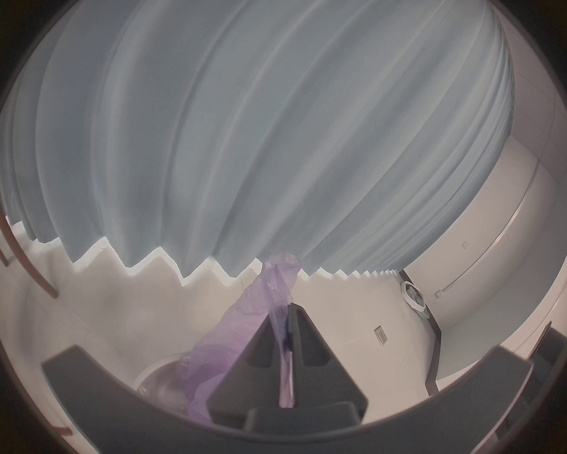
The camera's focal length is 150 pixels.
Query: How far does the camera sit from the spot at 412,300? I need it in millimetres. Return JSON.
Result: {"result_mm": 1237}
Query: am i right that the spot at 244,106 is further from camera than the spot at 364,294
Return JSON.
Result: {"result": false}
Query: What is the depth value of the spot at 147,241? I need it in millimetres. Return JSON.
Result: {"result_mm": 362}
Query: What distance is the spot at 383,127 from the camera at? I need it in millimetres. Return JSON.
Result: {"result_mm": 317}
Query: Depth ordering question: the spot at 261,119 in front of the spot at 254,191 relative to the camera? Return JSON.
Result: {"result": true}
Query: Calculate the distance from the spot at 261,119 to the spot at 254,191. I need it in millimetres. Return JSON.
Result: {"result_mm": 158}
